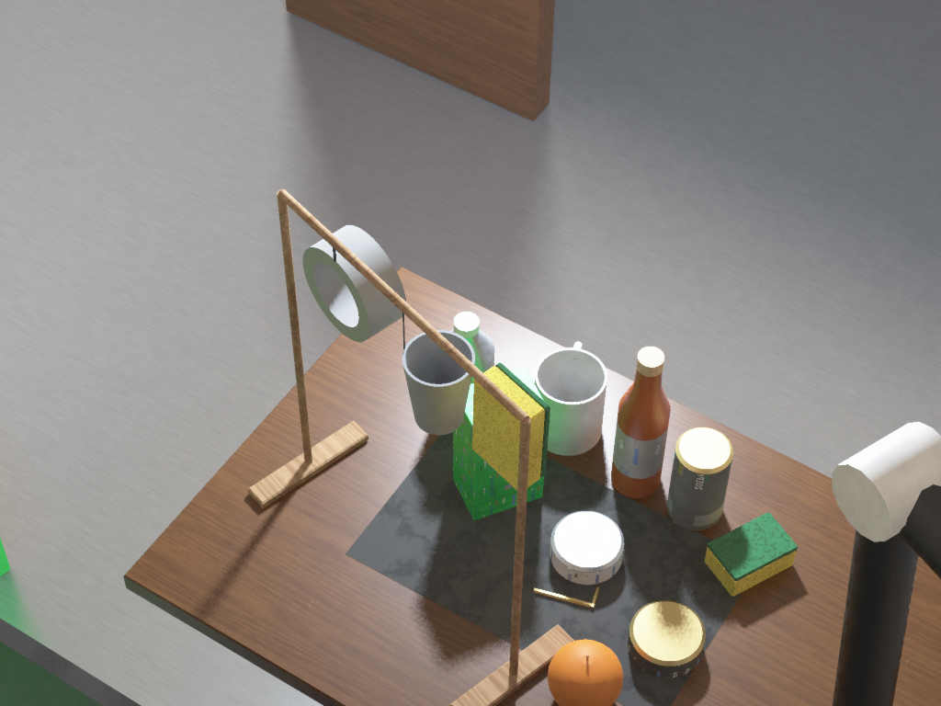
[request] What's the depth of the sponge at column 505, row 427 in this frame, in feet?
[reply] 5.8ft
[request] Is the surface at column 734, row 415 set back farther from the camera than the can at column 586, row 548?
[reply] yes
[request] Estimate the distance between the camera and the mug at column 572, row 385. In feet, please.
[reply] 7.6ft
[request] Relative to the camera, is the surface at column 706, row 74 farther off than the surface at column 912, row 518?
[reply] yes
[request] From this vantage point, how far off is the hex key at column 571, row 599, in feet?
[reply] 7.1ft
[request] Distance of the surface at column 29, row 80 from the lens, in feet?
[reply] 12.9ft
[request] Is the surface at column 880, row 688 nearer to the camera than the surface at column 693, row 508, or the other way round?
[reply] the surface at column 880, row 688
[request] What distance separates the surface at column 653, row 495 from the camera, in feet?
[reply] 7.4ft
